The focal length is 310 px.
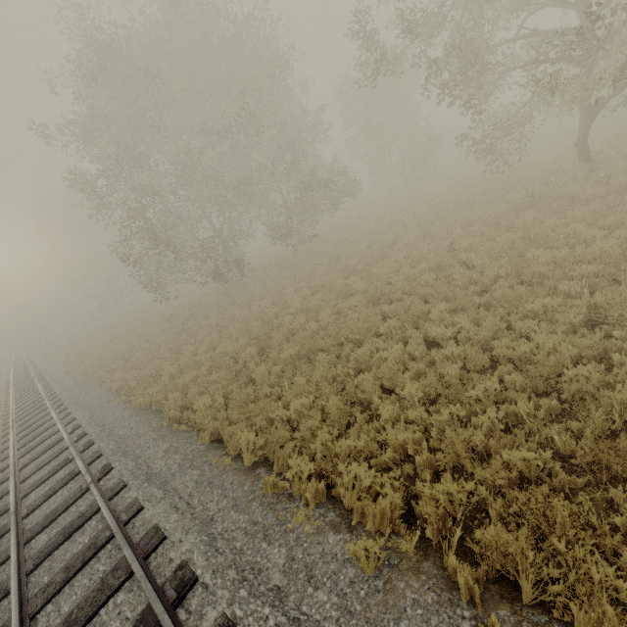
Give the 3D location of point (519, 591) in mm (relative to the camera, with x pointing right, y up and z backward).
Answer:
(2189, -2949, -3328)

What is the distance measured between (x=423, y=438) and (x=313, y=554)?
2552 millimetres

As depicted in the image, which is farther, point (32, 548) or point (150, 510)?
point (32, 548)

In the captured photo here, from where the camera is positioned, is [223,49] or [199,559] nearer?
[199,559]

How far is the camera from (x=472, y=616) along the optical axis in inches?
120

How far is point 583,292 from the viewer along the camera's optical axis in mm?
7168

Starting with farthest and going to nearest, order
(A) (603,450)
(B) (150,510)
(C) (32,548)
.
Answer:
(C) (32,548) > (B) (150,510) > (A) (603,450)

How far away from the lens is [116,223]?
16750 mm

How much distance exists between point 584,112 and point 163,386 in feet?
63.5

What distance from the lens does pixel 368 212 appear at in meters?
26.9

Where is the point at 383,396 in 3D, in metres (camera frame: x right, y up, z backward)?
(1.50, -1.78, -6.73)

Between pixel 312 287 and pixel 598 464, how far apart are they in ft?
37.4

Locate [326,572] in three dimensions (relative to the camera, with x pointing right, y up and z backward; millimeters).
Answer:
(163, -3201, -3873)

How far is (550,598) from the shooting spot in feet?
9.84

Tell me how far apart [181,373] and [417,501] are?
38.3 feet

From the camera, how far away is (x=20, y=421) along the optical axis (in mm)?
15477

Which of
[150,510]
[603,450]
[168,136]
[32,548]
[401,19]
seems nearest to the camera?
[603,450]

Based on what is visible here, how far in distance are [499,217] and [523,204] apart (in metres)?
1.28

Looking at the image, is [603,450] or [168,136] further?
[168,136]

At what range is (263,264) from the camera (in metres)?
26.3

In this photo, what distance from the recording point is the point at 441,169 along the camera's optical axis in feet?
96.3

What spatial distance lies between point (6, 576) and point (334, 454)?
687cm

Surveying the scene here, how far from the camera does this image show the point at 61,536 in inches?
249
